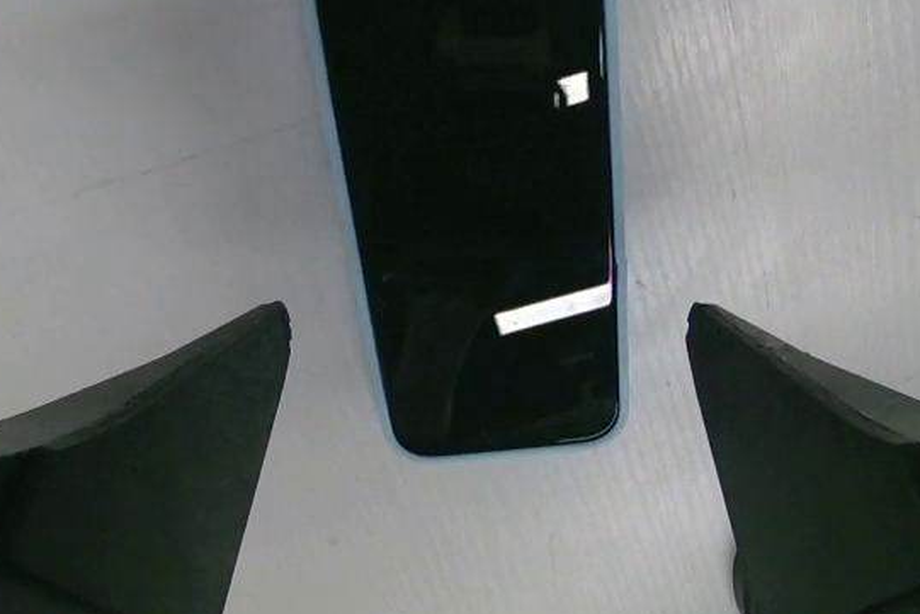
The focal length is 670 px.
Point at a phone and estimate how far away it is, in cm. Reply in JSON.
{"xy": [466, 187], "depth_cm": 18.2}
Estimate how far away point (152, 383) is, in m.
0.096
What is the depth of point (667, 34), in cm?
17.1
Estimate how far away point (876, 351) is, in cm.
20.4
